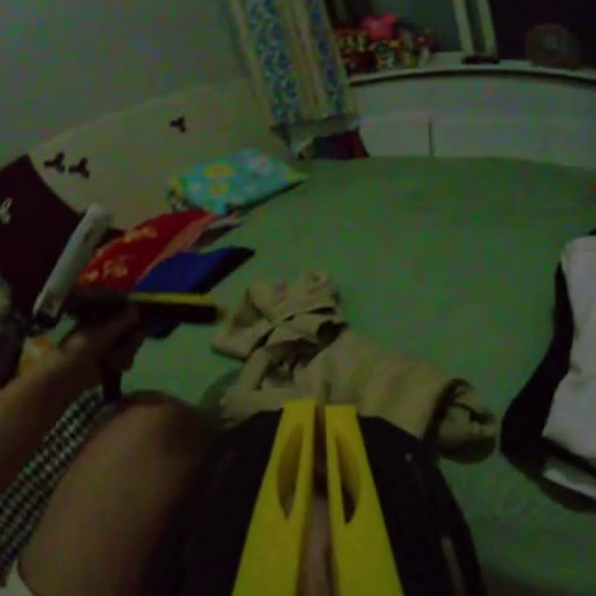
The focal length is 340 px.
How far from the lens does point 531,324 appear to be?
20.05 inches

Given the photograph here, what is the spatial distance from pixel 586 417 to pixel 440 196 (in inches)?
42.20

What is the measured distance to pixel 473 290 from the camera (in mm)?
628

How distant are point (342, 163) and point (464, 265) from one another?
149.7 centimetres

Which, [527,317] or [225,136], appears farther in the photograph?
[225,136]

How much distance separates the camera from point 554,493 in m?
0.27

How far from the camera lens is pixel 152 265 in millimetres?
1206

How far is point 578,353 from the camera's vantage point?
0.904ft

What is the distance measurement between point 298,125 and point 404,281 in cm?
186.5

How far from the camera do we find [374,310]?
652mm

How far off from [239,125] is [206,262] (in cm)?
142.7

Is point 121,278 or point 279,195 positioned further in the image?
point 279,195

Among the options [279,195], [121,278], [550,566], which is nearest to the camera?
[550,566]

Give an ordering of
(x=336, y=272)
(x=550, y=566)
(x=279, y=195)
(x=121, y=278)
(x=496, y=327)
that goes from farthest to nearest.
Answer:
(x=279, y=195)
(x=121, y=278)
(x=336, y=272)
(x=496, y=327)
(x=550, y=566)

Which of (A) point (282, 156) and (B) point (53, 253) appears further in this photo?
(A) point (282, 156)

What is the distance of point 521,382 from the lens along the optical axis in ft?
1.36

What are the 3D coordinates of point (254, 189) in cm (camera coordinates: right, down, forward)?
(-20.4, -51.8, 163.1)

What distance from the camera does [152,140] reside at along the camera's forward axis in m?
1.64

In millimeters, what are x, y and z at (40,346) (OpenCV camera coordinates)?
(-883, 93, 1000)

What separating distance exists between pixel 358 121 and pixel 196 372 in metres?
1.90

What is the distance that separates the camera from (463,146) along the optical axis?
1736mm

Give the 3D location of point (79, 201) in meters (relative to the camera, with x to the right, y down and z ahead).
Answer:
(-0.941, -0.488, 1.367)

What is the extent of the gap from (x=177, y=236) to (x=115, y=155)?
0.63 meters
